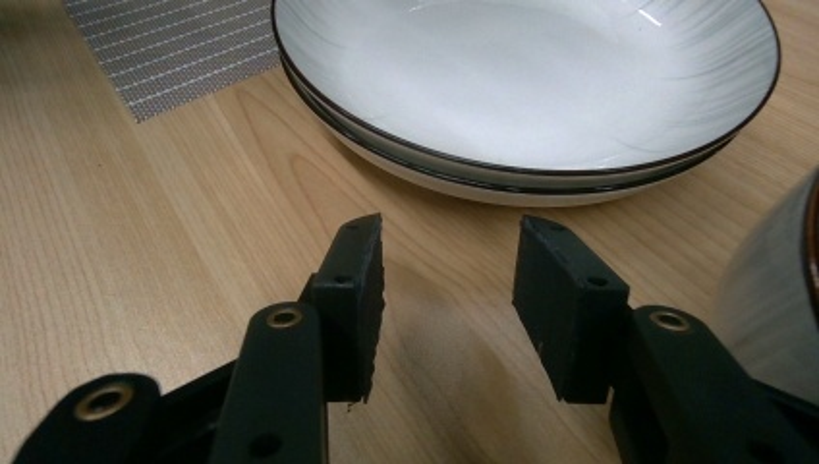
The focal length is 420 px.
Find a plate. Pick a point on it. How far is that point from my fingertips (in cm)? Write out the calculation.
Where the fingertips would meet: pixel (441, 255), depth ~ 11.2 cm
Plate: pixel (522, 78), depth ~ 17.9 cm
Forward = object depth - fingertip depth = 17.9 - 11.2 = 6.7 cm
Right of the fingertips ~ 4.0 cm
Down from the fingertips ~ -7.2 cm
Distance = sqrt(forward**2 + right**2 + down**2) = sqrt(6.7**2 + 4.0**2 + (-7.2)**2) = 10.6 cm
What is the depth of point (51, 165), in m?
0.160
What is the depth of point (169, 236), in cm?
14.2
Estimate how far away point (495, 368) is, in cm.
11.9
